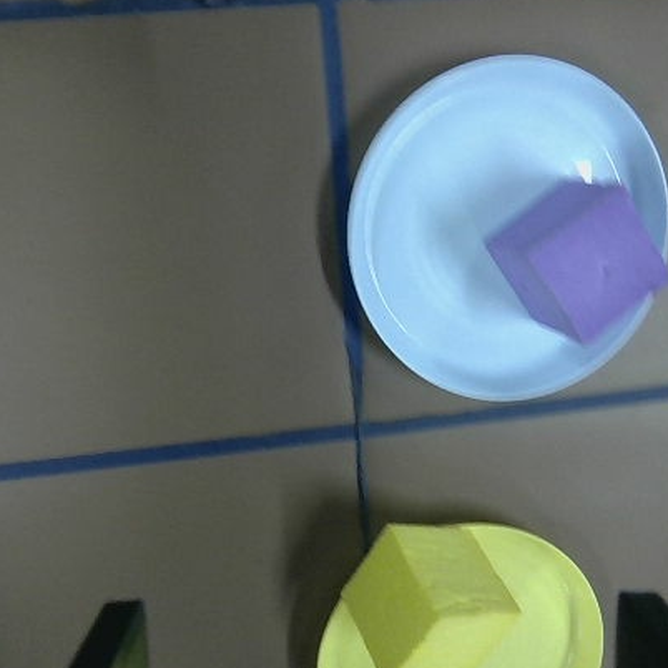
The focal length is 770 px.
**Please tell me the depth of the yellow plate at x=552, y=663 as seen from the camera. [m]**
0.507 meters

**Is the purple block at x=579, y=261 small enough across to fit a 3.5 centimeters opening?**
no

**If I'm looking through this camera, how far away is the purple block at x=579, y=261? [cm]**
39.4 centimeters

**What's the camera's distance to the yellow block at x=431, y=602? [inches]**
15.7 inches

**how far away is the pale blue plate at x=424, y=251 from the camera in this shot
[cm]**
43.6 centimeters

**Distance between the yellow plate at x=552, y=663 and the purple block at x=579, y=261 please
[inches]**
11.0 inches

